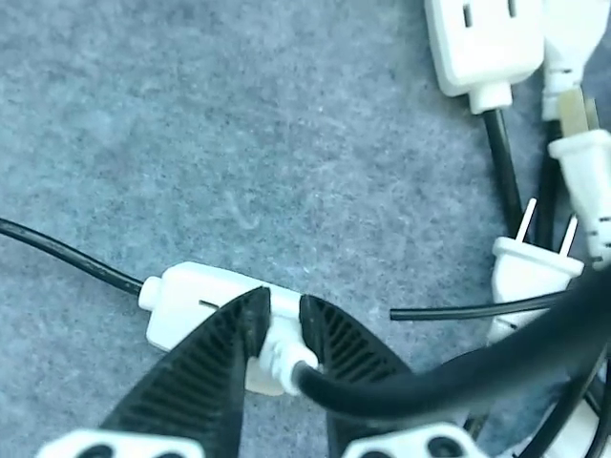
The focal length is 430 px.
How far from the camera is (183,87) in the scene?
0.566 ft

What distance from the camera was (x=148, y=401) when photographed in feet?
0.280

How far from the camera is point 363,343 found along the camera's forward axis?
107mm

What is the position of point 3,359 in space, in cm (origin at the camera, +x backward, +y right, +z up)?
(-19.4, -14.2, -5.9)

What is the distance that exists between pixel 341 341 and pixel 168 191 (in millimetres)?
107

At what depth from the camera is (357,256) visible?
0.584 ft

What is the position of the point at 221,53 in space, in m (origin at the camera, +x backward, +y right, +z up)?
(-0.169, -0.037, 0.069)

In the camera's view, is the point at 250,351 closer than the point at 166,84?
Yes

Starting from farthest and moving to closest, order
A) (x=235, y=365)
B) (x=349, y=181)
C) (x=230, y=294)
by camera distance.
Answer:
(x=349, y=181) → (x=230, y=294) → (x=235, y=365)

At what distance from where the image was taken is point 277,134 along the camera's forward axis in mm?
173

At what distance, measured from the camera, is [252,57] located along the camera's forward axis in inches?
6.63

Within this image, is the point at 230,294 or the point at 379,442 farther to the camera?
the point at 230,294

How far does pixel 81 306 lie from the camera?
186mm

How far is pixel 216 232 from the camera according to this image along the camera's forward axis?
18.0cm

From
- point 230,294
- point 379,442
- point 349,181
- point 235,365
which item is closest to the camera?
point 379,442

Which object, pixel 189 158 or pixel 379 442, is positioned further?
pixel 189 158

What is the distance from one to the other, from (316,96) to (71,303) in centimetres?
13.6

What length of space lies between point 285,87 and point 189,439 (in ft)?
0.430

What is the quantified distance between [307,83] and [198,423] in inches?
5.07

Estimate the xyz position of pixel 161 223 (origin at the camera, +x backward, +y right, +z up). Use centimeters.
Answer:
(-18.1, -6.5, 0.2)

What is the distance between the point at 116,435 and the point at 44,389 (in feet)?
0.507

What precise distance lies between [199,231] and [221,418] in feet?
0.352

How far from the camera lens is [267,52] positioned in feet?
0.550
